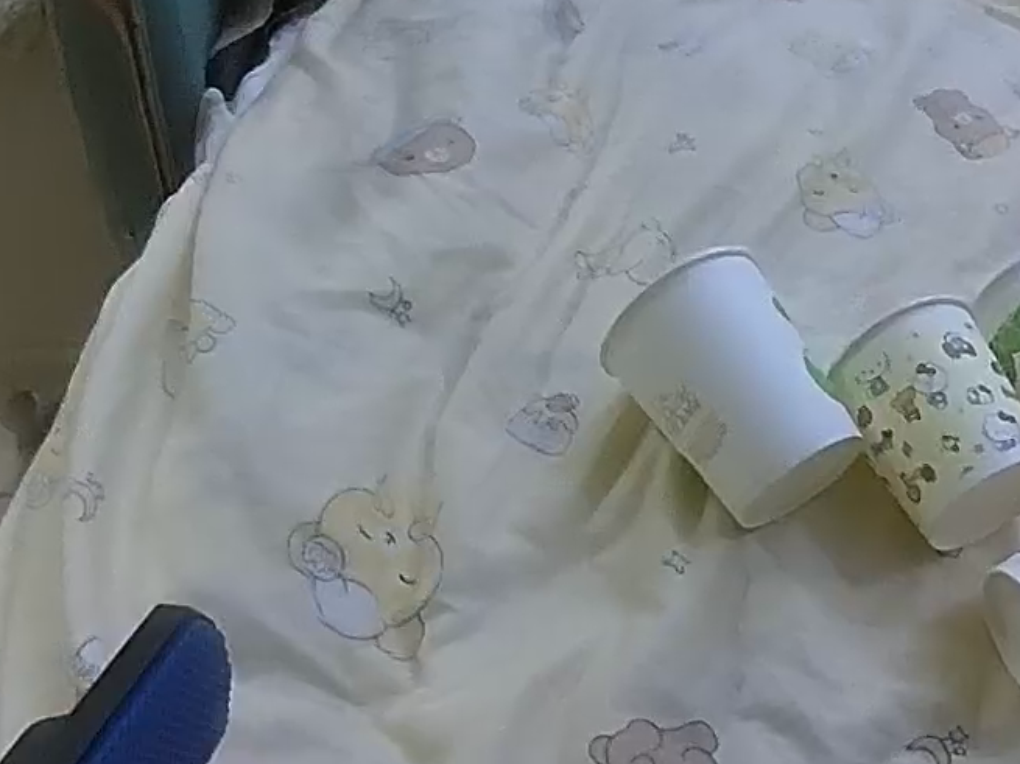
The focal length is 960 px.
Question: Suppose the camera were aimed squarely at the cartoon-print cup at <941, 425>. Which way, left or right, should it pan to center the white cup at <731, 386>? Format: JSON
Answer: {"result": "left"}

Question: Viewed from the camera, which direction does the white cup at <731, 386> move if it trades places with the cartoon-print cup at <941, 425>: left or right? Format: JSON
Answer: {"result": "right"}

